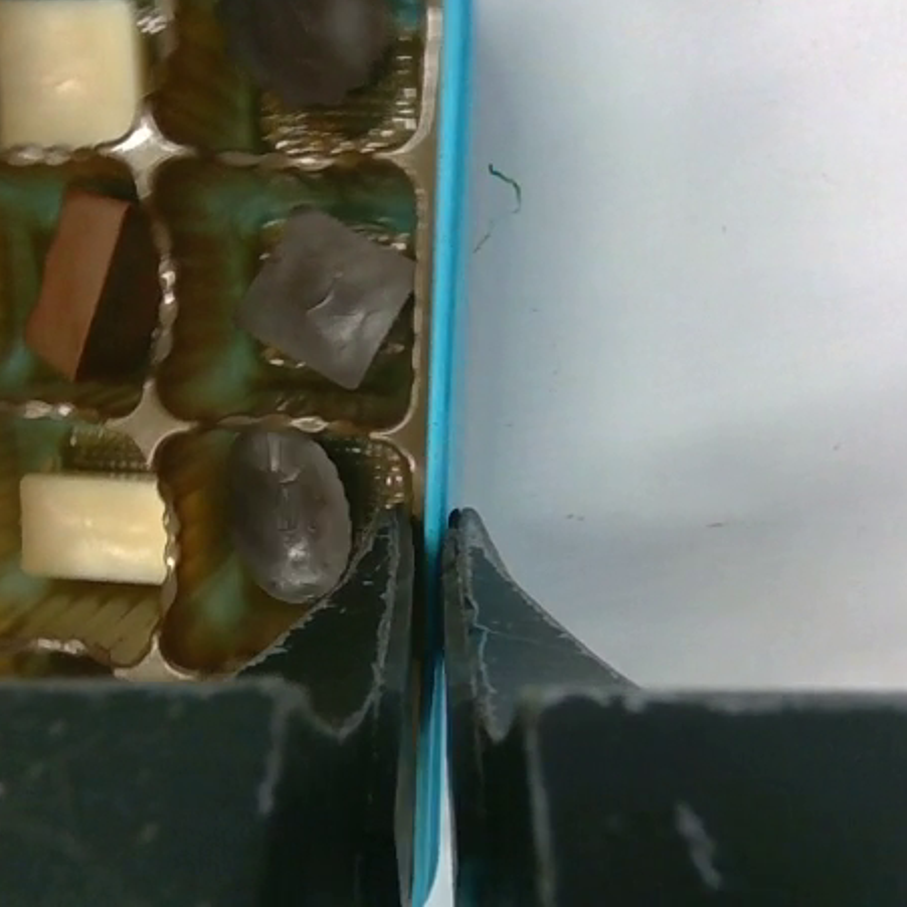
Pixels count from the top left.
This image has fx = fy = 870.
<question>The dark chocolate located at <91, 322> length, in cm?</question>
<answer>3.2 centimeters.</answer>
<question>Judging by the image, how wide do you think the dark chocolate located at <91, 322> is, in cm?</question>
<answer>2.1 centimeters.</answer>
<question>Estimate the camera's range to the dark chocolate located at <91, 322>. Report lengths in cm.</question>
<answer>15.3 centimeters.</answer>
